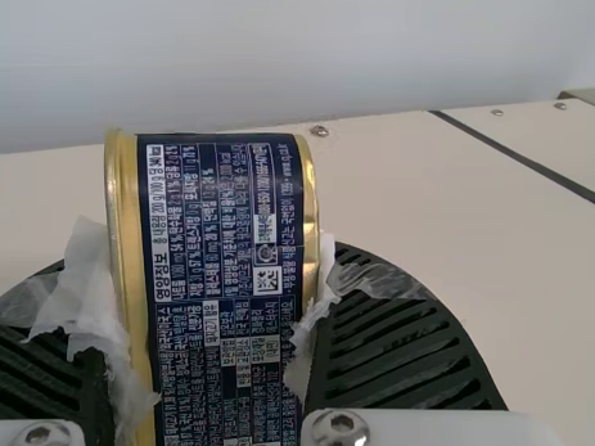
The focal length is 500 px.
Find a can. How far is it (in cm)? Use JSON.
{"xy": [215, 230], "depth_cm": 10.5}
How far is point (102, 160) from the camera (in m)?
0.286
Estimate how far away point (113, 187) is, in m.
0.101
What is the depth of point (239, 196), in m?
0.106
